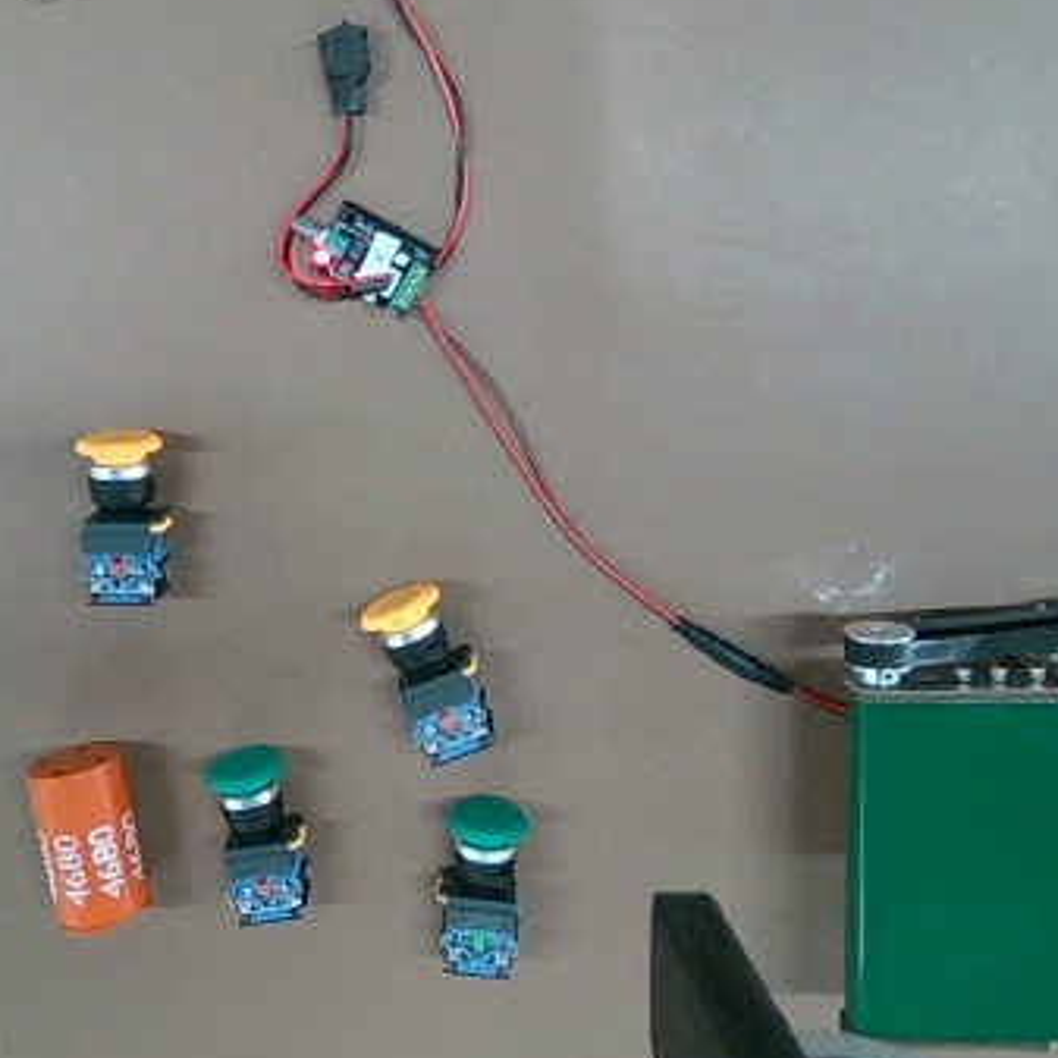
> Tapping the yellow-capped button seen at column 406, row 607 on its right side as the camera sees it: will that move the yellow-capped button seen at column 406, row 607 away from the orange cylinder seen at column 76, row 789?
No
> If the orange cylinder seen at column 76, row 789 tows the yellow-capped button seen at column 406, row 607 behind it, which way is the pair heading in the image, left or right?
Left
